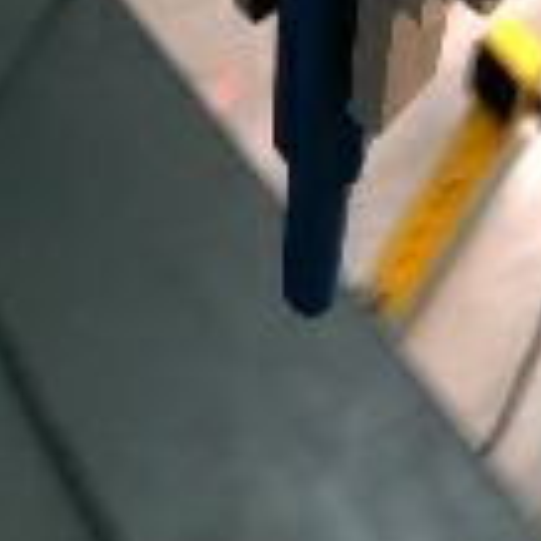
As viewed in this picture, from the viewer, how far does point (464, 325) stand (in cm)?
57.9

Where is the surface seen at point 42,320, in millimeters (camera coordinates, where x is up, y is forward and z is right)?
(-24, 522, -151)

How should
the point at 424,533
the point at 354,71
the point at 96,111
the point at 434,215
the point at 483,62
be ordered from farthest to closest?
the point at 96,111, the point at 434,215, the point at 483,62, the point at 424,533, the point at 354,71

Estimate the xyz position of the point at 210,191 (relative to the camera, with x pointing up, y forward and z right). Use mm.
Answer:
(44, 570, -43)

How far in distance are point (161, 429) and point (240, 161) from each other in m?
0.170

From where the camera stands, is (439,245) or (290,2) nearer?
(290,2)

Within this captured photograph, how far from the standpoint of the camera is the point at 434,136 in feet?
1.947

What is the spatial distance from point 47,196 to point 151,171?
7.6 cm

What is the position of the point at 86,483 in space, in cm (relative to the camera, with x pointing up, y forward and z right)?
(-9.5, 47.7, -11.0)

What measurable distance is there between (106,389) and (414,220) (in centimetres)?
23.3

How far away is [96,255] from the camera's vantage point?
0.544m

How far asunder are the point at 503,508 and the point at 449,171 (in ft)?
0.585

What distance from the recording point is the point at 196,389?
50.3 cm

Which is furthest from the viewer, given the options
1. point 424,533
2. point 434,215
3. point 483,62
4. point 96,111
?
point 96,111

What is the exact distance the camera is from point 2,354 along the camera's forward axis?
1.684 ft

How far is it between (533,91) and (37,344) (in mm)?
351

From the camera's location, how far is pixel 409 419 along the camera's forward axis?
0.499 meters

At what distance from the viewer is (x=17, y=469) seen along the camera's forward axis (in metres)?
0.459

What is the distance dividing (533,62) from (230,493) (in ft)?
0.935

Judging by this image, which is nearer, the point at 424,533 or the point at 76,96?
the point at 424,533

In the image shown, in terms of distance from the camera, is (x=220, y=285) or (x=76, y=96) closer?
(x=220, y=285)

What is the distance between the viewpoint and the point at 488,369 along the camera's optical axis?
1.872 feet

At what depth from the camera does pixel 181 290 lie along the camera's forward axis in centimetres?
53.3
